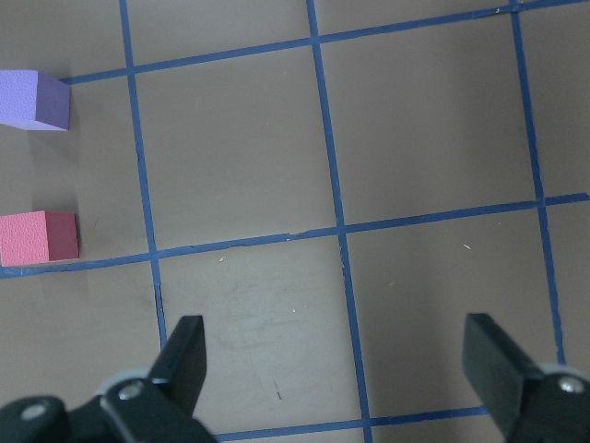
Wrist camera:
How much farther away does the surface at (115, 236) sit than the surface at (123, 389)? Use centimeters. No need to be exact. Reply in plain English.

45 cm farther.

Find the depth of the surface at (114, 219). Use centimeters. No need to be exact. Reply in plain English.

It's about 55 cm away.

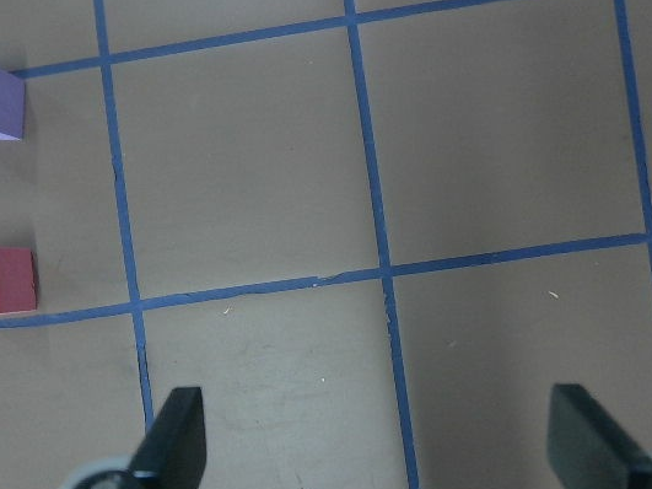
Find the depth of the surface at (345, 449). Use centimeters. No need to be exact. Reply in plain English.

It's about 53 cm away.

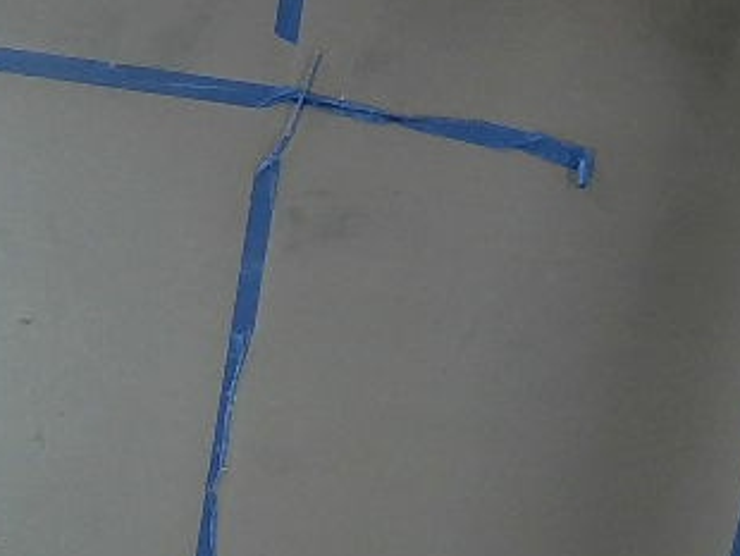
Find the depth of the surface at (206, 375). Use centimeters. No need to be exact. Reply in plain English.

It's about 48 cm away.

